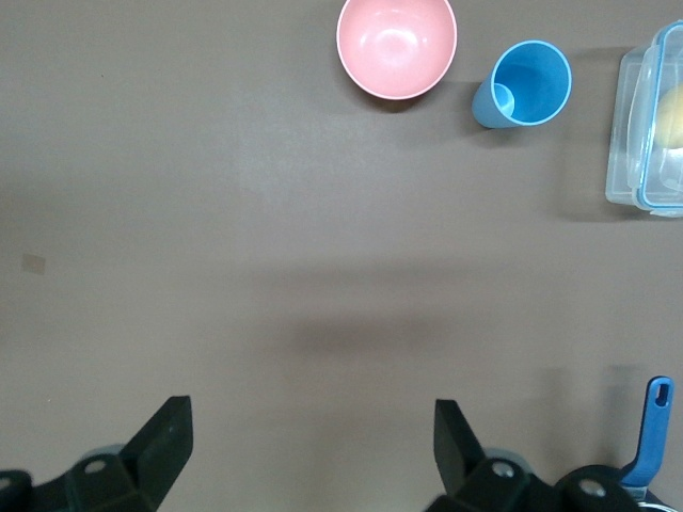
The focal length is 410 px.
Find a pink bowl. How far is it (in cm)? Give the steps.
Position in the image: (395, 43)
Edge pixels: (338, 49), (455, 49)
Size in the image = 455 - 338 = 117 px
True size ≈ 13.2 cm
Distance from the camera = focal length * true size / size in the image = 410 * 13.2 / 117 = 46.3 cm
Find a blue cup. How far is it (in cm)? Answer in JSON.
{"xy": [525, 91], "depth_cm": 48.6}
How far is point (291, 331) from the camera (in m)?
0.562
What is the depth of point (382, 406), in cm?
58.1
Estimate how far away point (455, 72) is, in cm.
51.6
